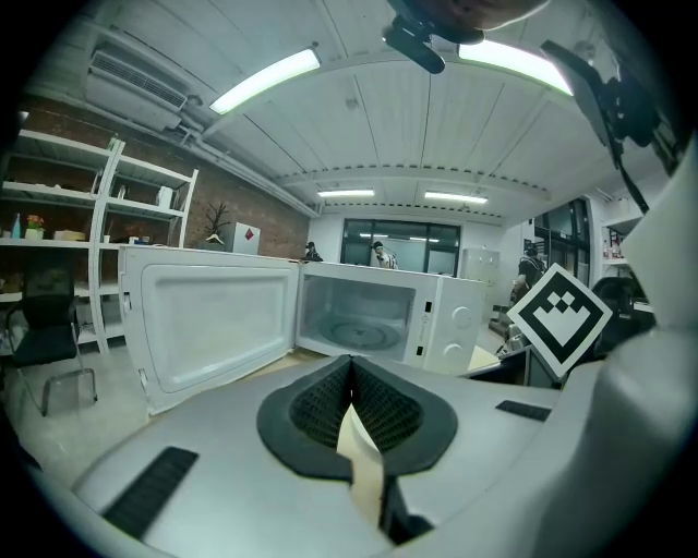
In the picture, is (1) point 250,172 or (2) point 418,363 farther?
(1) point 250,172

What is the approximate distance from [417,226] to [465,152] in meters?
2.811

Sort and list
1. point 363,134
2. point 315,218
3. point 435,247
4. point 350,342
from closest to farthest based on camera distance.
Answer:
point 350,342 → point 363,134 → point 435,247 → point 315,218

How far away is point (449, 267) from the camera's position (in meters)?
4.375

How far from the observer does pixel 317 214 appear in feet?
16.143

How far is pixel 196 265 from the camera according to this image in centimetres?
19.4

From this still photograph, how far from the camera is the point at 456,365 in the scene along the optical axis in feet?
0.968

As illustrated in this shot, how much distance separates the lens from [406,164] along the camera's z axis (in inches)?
97.93

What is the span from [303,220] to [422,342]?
5303 mm

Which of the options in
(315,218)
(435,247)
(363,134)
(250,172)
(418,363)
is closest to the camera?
(418,363)

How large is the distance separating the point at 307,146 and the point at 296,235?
9.094ft

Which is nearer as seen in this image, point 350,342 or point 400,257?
point 350,342

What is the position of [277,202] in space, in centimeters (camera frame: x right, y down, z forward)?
(-185.1, -194.5, 380.2)

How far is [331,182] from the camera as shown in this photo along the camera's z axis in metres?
3.522

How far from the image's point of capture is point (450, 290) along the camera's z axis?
297mm

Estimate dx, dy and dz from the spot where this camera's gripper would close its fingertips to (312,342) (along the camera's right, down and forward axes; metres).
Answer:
(-0.111, 0.123, 0.317)

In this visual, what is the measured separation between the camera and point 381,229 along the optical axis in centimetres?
490.1

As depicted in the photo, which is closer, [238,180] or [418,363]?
[418,363]

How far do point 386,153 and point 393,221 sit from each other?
8.575 feet

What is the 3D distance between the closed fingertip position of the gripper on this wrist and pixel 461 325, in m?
0.277

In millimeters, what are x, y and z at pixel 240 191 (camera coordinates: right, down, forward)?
(-2211, -1759, 2750)

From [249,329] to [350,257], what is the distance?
16.267 feet

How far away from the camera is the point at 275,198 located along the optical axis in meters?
3.717

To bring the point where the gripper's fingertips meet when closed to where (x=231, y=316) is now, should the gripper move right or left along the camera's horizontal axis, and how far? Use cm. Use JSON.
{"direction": "left", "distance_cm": 22.9}

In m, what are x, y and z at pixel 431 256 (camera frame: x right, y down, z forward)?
(2.377, -0.632, 4.536)

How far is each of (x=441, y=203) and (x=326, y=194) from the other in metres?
2.932

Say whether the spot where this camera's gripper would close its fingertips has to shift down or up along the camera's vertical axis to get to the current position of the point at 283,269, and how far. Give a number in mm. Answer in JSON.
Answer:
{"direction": "up", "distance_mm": 73}
